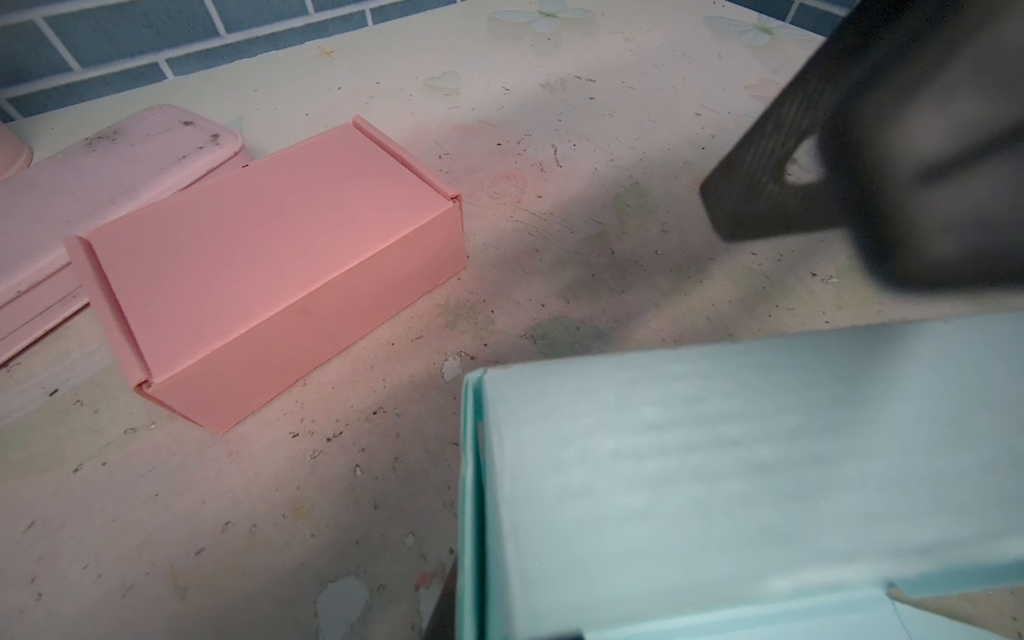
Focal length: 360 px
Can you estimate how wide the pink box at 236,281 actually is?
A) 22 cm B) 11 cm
B
